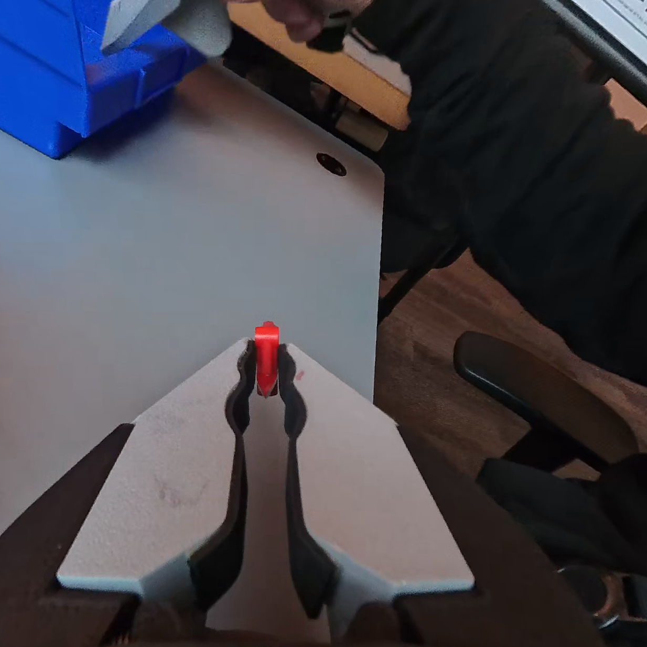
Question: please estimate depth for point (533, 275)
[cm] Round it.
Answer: 35

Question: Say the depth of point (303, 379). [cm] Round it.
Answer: 11

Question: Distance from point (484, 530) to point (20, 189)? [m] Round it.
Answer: 0.26

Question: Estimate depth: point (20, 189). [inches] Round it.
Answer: 9

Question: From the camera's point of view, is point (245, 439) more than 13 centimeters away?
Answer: Yes.

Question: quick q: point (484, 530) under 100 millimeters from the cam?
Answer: Yes.

